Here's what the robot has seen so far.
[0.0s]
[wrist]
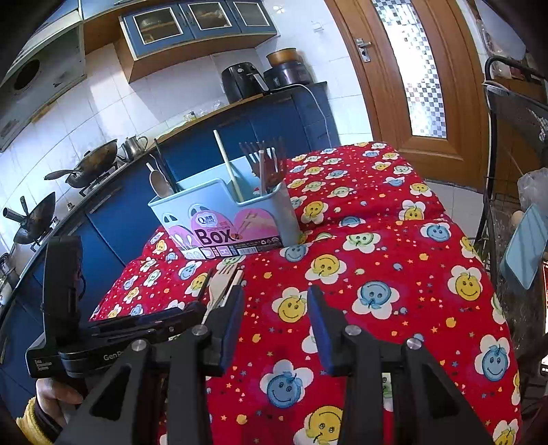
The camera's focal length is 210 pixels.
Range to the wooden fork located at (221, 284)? 22.8 cm
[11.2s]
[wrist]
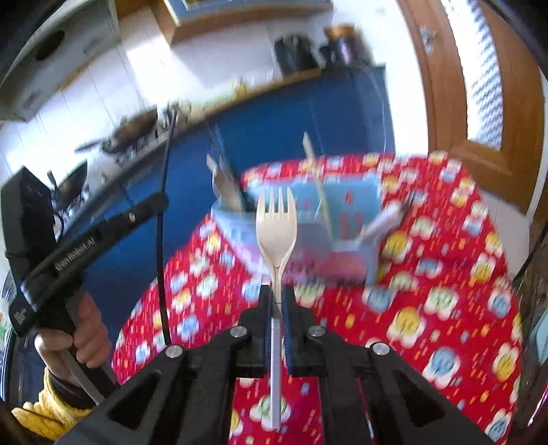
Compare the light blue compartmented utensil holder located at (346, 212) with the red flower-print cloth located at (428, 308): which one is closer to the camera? the red flower-print cloth
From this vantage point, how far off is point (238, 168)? 79.6 cm
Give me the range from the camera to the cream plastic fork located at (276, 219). 12.8 cm
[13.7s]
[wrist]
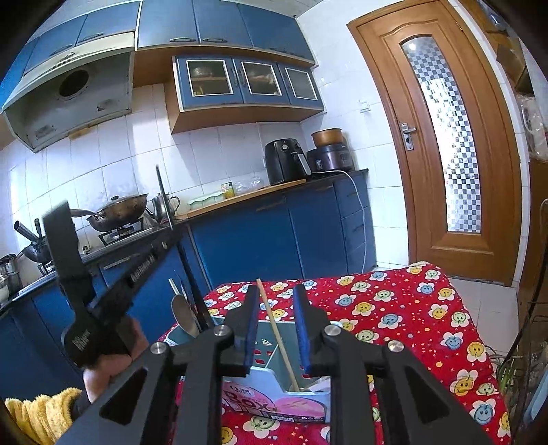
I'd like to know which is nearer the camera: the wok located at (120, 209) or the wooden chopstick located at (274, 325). the wooden chopstick
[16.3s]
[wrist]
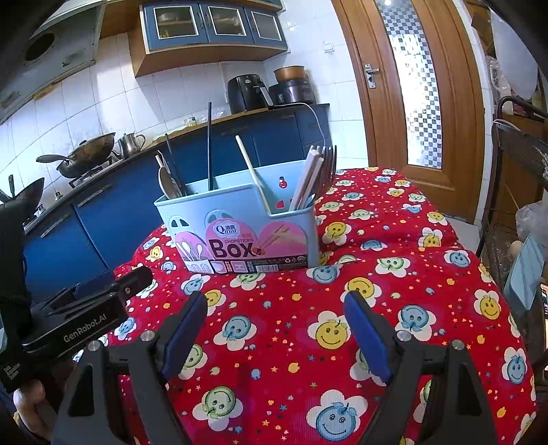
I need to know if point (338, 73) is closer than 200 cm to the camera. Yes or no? yes
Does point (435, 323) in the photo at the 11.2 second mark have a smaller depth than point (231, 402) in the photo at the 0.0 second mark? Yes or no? no
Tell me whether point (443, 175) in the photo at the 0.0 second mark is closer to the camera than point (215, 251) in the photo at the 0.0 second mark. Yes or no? no
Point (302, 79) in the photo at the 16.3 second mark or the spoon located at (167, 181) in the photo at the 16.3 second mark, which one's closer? the spoon located at (167, 181) in the photo at the 16.3 second mark
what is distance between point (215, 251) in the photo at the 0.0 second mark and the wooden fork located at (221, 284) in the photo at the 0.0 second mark 6.8 cm
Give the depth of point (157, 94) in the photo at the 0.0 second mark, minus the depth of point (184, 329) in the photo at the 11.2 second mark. 67.8 cm
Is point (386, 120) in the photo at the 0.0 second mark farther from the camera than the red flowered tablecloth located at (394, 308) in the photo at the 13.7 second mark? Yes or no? yes
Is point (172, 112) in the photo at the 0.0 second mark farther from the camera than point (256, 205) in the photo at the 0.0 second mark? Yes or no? yes
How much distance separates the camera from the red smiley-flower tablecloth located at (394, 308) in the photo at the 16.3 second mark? 15.5 cm
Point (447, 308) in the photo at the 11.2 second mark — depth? 15.6 cm
